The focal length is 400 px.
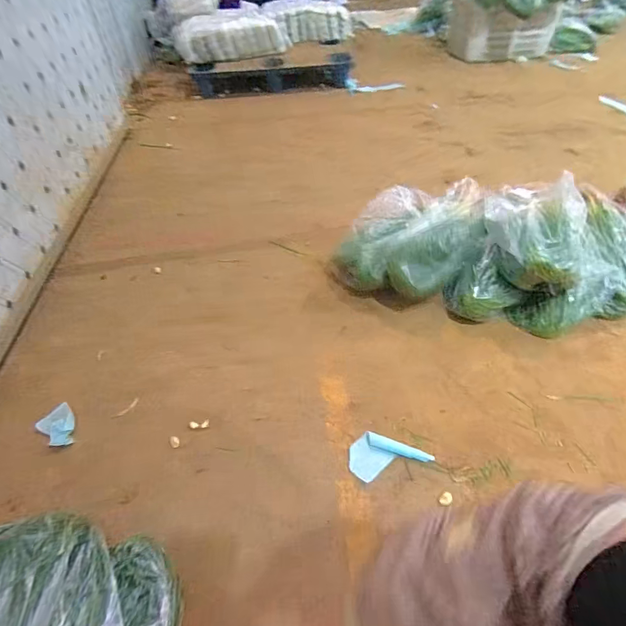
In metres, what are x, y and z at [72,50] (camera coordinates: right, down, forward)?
(-0.854, -0.933, 1.408)

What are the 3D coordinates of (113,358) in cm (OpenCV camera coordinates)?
(-48.1, 10.9, 95.3)

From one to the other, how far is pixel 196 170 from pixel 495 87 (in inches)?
67.68

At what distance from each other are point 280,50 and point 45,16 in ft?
4.652

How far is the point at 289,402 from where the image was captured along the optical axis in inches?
33.49

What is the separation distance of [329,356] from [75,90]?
4.321 ft

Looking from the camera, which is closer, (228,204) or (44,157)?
(44,157)

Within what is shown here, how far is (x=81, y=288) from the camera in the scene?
1.113 metres

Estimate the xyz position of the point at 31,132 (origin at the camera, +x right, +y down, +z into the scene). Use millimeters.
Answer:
(-783, -503, 1104)

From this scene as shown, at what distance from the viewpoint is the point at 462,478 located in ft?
2.410

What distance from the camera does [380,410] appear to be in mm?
839

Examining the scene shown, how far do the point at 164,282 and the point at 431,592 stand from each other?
109.8 centimetres

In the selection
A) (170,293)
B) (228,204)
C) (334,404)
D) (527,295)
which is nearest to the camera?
(334,404)

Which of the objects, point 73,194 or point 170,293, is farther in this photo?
point 73,194

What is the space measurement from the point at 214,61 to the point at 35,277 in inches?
72.62

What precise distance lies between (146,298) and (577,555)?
1.111 m

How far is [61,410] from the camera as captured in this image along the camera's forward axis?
33.51 inches

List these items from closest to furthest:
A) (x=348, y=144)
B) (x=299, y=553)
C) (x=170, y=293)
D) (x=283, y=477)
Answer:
(x=299, y=553) → (x=283, y=477) → (x=170, y=293) → (x=348, y=144)

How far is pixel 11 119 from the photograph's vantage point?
1.025 m

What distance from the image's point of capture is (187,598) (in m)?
0.614

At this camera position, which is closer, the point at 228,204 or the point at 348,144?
the point at 228,204

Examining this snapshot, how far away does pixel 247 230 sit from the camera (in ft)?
4.712

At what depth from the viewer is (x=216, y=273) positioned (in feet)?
3.967
